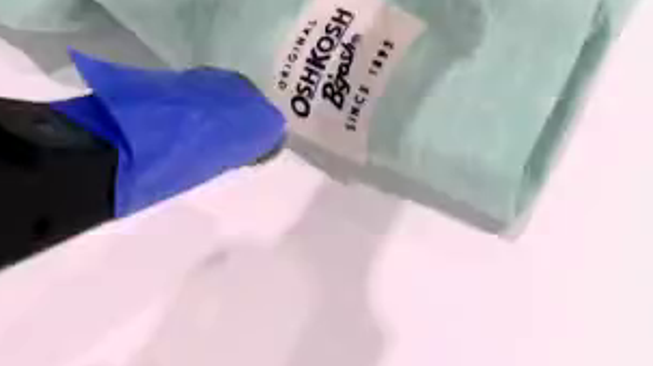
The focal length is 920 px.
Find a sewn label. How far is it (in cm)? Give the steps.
Location: (337, 67)
Edges: (286, 45), (384, 88)
Apparent size = sqrt((384 - 286)^2 + (88 - 45)^2) = 107 px
Real size: about 1.7 cm
Depth = focal length * real size / apparent size = 920 * 1.7 / 107 = 14.6 cm
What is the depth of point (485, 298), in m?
0.133
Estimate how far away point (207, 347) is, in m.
0.145
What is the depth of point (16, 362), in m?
0.156
